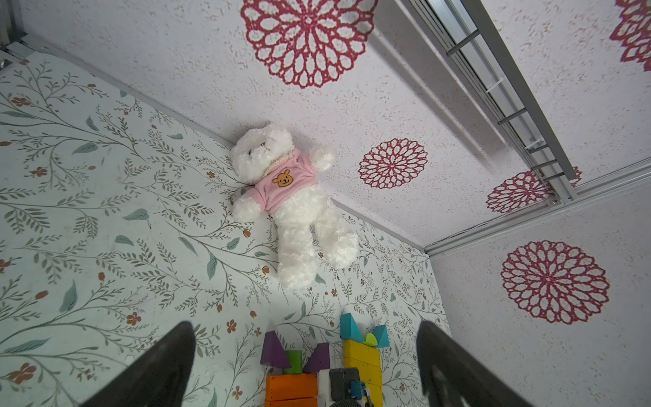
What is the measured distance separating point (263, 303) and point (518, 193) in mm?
746

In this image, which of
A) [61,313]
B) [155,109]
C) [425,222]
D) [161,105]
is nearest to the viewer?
[61,313]

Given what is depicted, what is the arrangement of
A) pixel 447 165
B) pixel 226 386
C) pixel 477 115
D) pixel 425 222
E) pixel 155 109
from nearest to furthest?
pixel 226 386
pixel 155 109
pixel 477 115
pixel 447 165
pixel 425 222

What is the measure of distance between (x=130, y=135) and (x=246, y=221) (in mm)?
229

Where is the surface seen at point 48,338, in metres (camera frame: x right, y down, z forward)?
(-0.287, 0.131, 0.219)

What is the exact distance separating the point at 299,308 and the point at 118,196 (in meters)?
0.34

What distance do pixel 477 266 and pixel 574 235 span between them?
0.25 m

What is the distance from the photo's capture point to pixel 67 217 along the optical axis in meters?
0.27

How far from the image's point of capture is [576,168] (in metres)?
0.62

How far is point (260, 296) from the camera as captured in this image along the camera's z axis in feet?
1.29

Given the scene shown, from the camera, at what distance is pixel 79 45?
35.9 cm

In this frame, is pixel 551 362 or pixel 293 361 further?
pixel 551 362

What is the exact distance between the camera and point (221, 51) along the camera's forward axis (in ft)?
1.26

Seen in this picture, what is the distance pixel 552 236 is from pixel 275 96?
835 mm

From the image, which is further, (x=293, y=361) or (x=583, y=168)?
(x=583, y=168)

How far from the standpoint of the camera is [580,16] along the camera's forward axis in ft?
1.23

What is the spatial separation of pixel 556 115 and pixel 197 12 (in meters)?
0.69

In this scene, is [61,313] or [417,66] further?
[417,66]

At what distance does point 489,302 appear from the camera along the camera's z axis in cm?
76.8

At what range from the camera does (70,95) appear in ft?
1.07

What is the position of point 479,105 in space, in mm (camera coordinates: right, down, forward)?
(310, -186, 491)

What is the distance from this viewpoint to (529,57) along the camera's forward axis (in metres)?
0.42

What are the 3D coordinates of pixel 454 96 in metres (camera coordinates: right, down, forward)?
(0.249, -0.197, 0.472)
